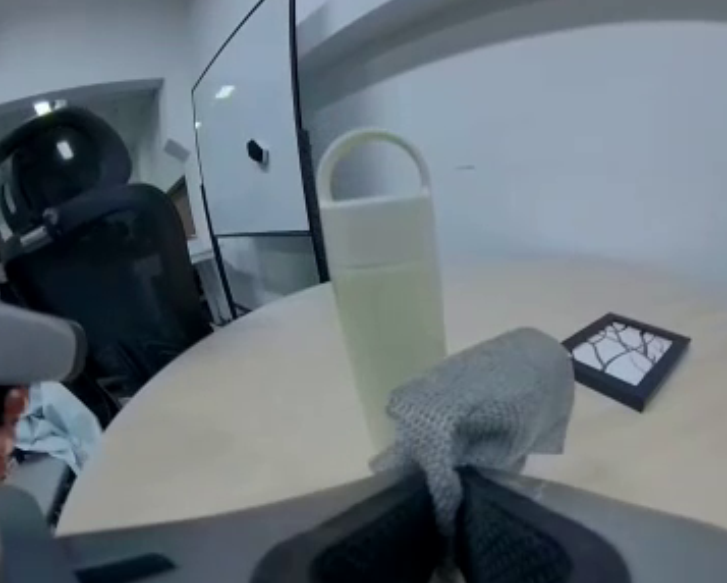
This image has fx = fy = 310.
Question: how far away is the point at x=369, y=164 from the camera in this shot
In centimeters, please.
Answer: 116.2 cm

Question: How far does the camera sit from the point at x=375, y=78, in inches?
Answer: 39.8 in

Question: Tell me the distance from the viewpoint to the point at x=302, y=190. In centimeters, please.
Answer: 101.3 cm

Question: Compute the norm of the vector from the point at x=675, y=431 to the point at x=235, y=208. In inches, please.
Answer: 67.8 in

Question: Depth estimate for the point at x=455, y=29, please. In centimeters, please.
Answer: 72.9 cm

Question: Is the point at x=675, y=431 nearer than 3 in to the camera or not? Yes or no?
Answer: no

